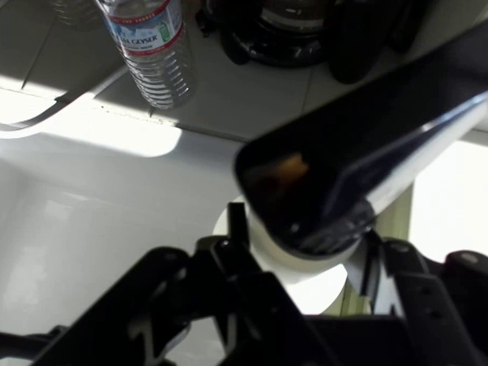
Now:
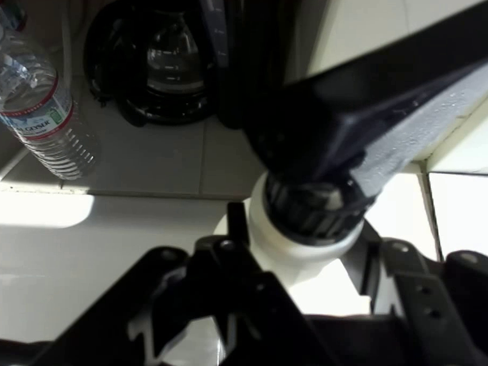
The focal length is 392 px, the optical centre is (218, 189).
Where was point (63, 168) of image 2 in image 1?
[157, 94]
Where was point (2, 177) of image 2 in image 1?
[95, 94]
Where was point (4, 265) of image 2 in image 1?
[79, 186]
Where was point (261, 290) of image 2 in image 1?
on the gripper
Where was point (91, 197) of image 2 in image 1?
[179, 131]
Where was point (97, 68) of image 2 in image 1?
out of view
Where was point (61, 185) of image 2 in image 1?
[150, 114]
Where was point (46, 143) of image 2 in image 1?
[147, 61]
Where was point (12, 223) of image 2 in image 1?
[98, 143]
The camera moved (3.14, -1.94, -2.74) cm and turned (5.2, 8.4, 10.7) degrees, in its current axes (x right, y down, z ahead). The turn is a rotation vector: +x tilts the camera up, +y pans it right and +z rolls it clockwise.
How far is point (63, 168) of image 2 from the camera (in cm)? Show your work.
Same point in image 1: (157, 94)
Lens distortion: small
Corrected for the turn = (157, 94) rotated by (-5.2, -8.4, -10.7) degrees = (84, 147)
Disparity in x = 84 - 63 = 21 px
Pixels from centre = 84 - 218 = -134 px
Depth = (focal length * move right - pixels from centre * move ahead) / disparity = (392 * 3.14 - (-134) * (-2.74)) / 21 = (1230.88 - 367.16) / 21 = 863.72 / 21 = 41.1 cm
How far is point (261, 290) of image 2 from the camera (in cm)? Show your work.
Same point in image 1: it moves with the camera, so can't triangulate
Depth: about 9.6 cm
